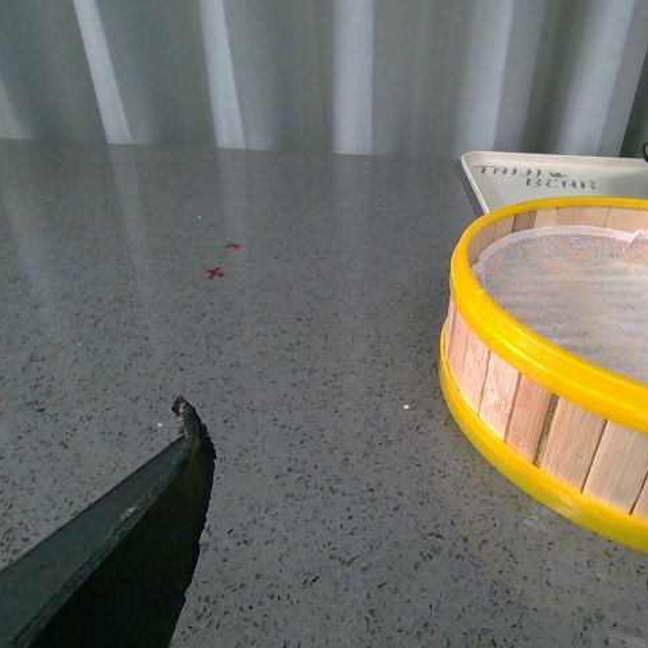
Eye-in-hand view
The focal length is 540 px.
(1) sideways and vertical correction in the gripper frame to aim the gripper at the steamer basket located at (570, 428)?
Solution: 5.8 cm to the right; 5.8 cm down
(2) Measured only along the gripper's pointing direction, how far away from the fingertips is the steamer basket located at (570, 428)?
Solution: 7.3 cm
